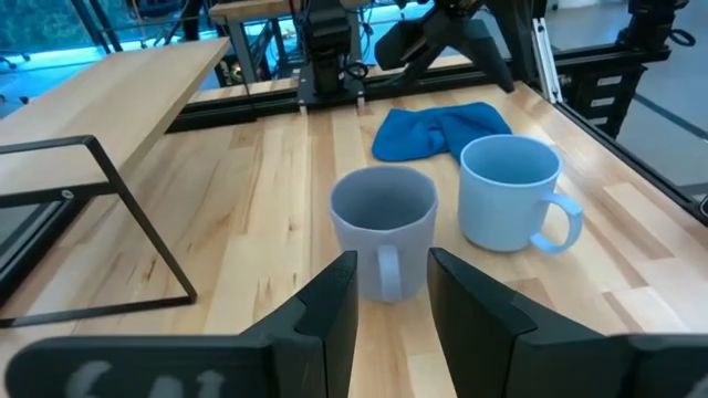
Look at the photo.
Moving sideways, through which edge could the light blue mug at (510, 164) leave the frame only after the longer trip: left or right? left
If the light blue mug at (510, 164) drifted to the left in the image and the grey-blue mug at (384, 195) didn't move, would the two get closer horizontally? yes
